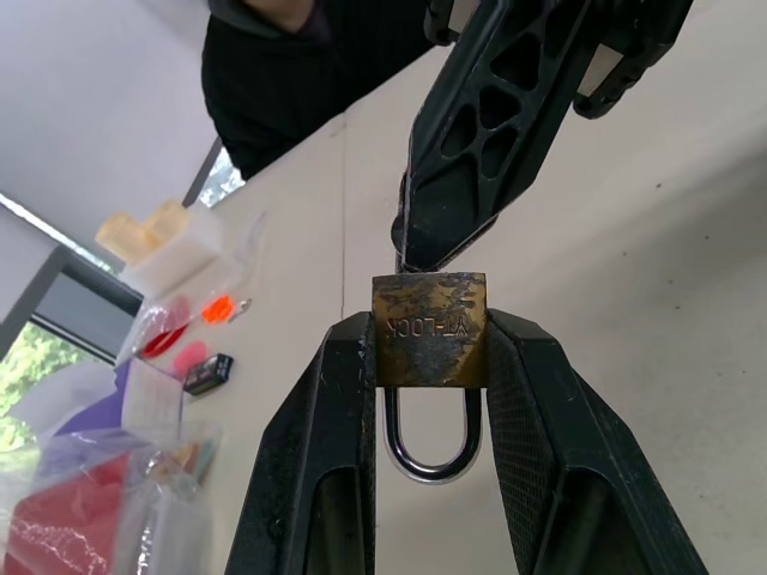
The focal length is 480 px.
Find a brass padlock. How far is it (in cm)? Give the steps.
Pixel: (430, 330)
Edge pixels: (429, 273), (429, 386)
Size in pixels = 386 - 273 = 113 px
Actual size ≈ 2.3 cm
Distance from the camera = focal length × actual size / size in pixels = 480 × 2.3 / 113 = 9.8 cm
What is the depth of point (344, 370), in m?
0.074
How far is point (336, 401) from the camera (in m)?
0.068
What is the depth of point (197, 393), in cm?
41.1
